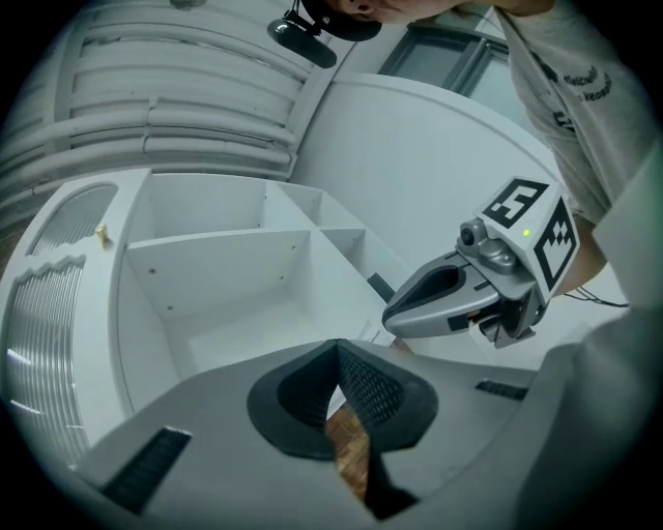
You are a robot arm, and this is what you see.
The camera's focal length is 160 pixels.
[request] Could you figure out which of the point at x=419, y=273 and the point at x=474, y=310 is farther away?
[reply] Farther: the point at x=419, y=273
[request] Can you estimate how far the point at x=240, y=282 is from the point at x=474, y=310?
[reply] Roughly 17.2 in.
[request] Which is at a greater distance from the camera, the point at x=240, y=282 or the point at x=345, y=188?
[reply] The point at x=345, y=188 is farther.
